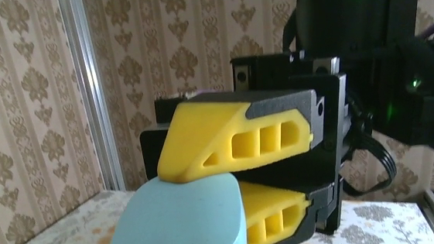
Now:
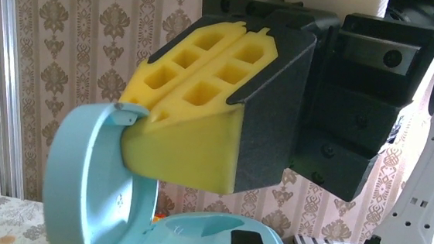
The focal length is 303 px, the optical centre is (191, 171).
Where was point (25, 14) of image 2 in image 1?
[94, 16]
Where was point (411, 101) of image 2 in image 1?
moved
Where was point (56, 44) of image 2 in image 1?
[125, 37]
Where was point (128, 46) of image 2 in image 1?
[191, 17]
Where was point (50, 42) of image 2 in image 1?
[120, 36]
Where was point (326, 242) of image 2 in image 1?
out of view
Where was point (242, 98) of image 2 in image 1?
moved
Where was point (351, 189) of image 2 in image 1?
moved
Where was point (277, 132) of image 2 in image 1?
moved
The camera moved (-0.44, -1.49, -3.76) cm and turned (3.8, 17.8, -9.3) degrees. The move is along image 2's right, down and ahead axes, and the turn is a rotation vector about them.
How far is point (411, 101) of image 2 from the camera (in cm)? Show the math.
Match in image 1: it moved, so can't triangulate
Estimated depth ≈ 10.7 cm
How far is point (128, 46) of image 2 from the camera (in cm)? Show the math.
Match in image 1: (191, 17)
Lens distortion: small
With the camera's turn undone = (191, 17) rotated by (-3.8, -17.8, 9.3) degrees = (120, 31)
Parallax in y = 31 - 46 = -15 px
Pixels from centre = 31 - 171 = -140 px
Depth = (focal length · move down - pixels from centre · move ahead) / parallax = (303 · (-1.49) - (-140) · (-3.76)) / (-15) = (-451.47 - 526.4) / (-15) = -977.87 / (-15) = 65.2 cm
